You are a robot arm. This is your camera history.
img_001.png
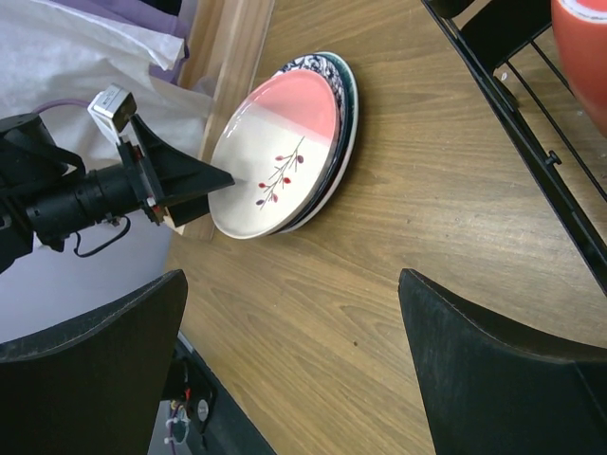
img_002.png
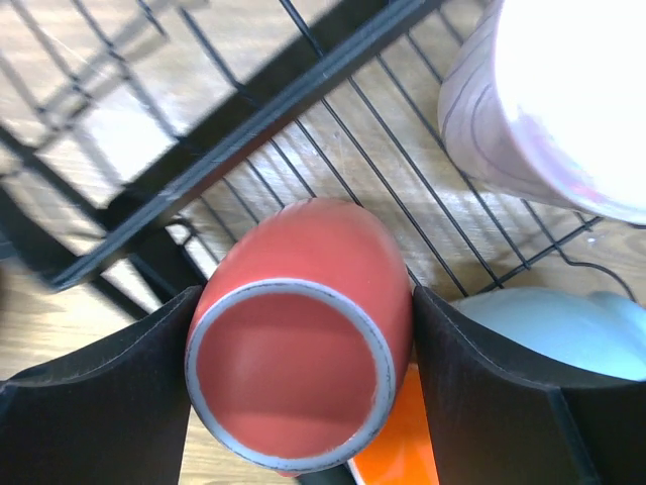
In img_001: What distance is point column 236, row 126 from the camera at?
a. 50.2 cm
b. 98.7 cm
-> a
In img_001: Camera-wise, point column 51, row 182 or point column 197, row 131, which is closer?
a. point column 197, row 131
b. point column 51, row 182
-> b
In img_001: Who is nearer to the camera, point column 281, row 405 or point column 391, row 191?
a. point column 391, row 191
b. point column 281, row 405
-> a
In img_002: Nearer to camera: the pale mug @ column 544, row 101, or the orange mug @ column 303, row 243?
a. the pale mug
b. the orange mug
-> a
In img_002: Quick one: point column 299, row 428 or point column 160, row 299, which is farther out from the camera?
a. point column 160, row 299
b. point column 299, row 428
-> a
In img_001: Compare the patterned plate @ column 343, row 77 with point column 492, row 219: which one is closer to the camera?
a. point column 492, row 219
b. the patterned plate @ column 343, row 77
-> a
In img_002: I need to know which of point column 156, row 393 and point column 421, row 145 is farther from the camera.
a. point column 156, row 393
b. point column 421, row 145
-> b
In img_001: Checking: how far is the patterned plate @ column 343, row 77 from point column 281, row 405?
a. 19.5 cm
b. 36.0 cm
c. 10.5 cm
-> b
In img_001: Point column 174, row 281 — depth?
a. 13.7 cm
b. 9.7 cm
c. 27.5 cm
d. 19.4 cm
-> a
